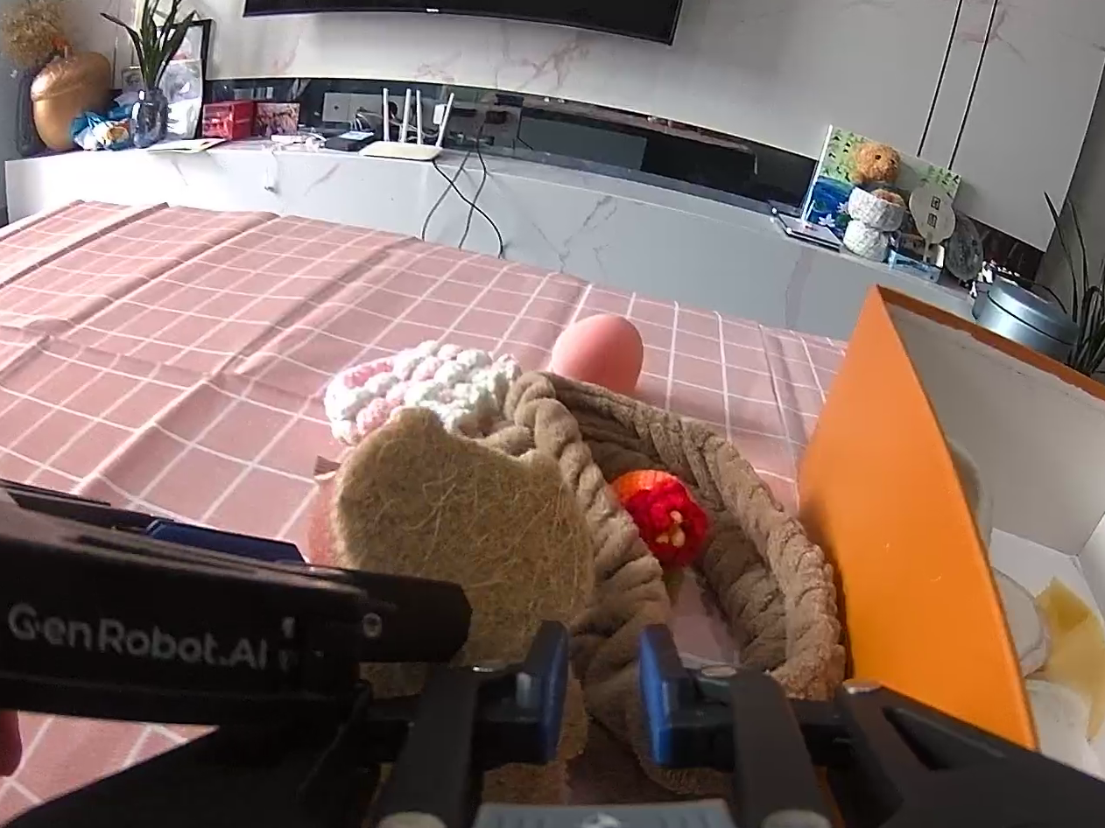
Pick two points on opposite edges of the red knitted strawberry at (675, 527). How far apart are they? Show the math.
Actual span ≈ 4.1 cm
Edges: (639, 469), (695, 559)
Span in pixels = √((695 - 639)² + (559 - 469)²) = 106 px
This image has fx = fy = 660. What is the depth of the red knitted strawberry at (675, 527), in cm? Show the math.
Distance = focal length · actual span / span in pixels = 660 · 4.1 / 106 = 25.5 cm
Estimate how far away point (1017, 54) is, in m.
1.205
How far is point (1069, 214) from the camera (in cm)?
142.2
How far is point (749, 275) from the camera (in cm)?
147.0
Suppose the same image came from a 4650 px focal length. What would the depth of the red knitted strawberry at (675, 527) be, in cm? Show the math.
Distance = focal length · actual span / span in pixels = 4650 · 4.1 / 106 = 179.9 cm
